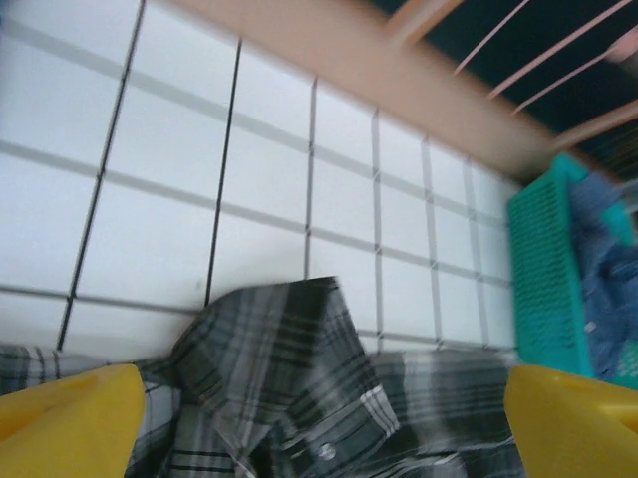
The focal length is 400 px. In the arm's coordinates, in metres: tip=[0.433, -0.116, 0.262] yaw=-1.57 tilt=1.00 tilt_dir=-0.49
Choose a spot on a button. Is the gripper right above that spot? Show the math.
Button: pixel (326, 452)
Going straight down, the gripper lands at: (116, 390)
Gap right in the image ~ 0.155 m
Gap up in the image ~ -0.046 m
Image right, in the arm's axes = (cos(yaw), sin(yaw)) = (cos(-1.57), sin(-1.57)) = (0.001, -1.000)
Image up, in the arm's axes = (-sin(yaw), cos(yaw)) = (1.000, 0.001)
Move = gap right * image right + gap up * image up = 0.155 * (0.001, -1.000) + (-0.046) * (1.000, 0.001) = (-0.046, -0.155) m
Target = tip + move = (0.433, -0.116) + (-0.046, -0.155) = (0.387, -0.271) m
Length of the move = sqrt((-0.046)**2 + (-0.155)**2) = 0.162 m
Lined up (within 0.02 m)? 0.162 >= 0.02, so no
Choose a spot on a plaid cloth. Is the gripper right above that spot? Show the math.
Plaid cloth: pixel (269, 388)
Going straight down, the gripper lands at: (116, 390)
Gap right in the image ~ 0.101 m
Gap up in the image ~ 0.002 m
Image right, in the arm's axes = (cos(yaw), sin(yaw)) = (cos(-1.57), sin(-1.57)) = (0.001, -1.000)
Image up, in the arm's axes = (-sin(yaw), cos(yaw)) = (1.000, 0.001)
Move = gap right * image right + gap up * image up = 0.101 * (0.001, -1.000) + 0.002 * (1.000, 0.001) = (0.002, -0.101) m
Target = tip + move = (0.433, -0.116) + (0.002, -0.101) = (0.435, -0.217) m
Length of the move = sqrt(0.002**2 + (-0.101)**2) = 0.101 m
Lined up (within 0.02 m)? 0.101 >= 0.02, so no
